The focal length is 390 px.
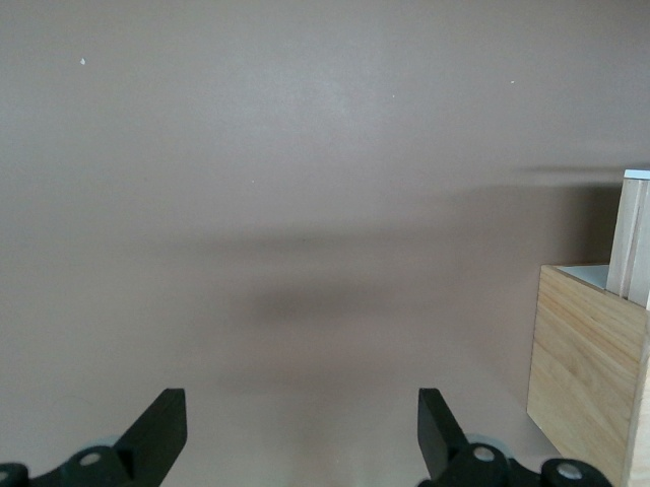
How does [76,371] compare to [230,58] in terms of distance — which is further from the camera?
[76,371]

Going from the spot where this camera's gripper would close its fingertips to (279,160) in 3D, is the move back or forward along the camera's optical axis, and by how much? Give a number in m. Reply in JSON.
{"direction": "forward", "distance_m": 0.372}

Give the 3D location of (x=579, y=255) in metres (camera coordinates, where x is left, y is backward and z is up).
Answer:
(-0.378, -0.587, -0.011)

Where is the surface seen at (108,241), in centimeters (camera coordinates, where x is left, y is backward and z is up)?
(31.3, -55.6, 0.8)

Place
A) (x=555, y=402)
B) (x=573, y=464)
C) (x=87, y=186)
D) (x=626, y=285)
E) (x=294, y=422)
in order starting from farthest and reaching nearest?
(x=294, y=422), (x=555, y=402), (x=87, y=186), (x=626, y=285), (x=573, y=464)

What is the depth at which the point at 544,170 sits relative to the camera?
553mm

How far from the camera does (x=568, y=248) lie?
584 millimetres

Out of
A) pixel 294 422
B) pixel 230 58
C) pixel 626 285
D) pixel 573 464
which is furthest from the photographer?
pixel 294 422

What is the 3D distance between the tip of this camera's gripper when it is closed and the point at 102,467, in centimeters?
8.0

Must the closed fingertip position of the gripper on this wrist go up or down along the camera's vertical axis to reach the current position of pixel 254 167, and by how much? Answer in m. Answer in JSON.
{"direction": "up", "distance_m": 0.172}

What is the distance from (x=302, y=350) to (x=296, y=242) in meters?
0.171

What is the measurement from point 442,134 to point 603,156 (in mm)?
235

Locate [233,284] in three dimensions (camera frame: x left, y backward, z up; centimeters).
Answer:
(14.0, -57.8, -5.4)

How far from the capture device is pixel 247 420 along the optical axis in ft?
2.088

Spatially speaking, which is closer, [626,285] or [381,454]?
[626,285]

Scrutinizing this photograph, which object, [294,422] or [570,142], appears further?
[294,422]

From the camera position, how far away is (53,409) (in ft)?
2.032

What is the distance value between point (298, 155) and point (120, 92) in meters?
0.243

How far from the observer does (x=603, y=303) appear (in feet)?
1.536

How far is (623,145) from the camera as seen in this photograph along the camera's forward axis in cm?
54.8

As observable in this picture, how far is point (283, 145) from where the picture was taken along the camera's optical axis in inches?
20.93

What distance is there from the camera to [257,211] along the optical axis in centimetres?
55.3

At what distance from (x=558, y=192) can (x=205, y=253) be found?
0.514m

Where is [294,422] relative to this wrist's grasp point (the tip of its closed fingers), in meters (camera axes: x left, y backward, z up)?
(0.045, -0.476, -0.223)

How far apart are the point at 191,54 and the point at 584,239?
2.000ft

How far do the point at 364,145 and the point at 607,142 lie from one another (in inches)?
13.49

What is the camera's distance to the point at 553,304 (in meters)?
0.568
